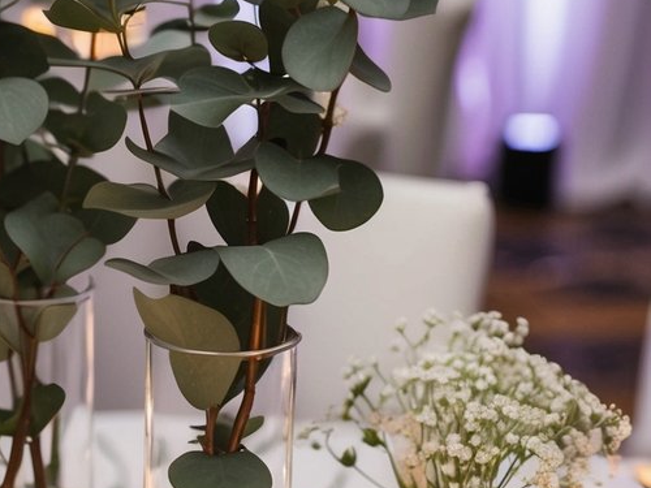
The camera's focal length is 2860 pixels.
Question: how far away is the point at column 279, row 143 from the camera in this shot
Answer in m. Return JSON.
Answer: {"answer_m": 1.36}

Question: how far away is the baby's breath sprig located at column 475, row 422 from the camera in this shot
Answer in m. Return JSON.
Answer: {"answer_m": 1.40}

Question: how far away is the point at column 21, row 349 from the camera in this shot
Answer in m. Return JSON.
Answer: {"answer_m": 1.45}

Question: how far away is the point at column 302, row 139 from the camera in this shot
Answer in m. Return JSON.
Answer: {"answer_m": 1.36}

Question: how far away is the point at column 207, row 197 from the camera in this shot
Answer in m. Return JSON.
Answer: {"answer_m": 1.33}

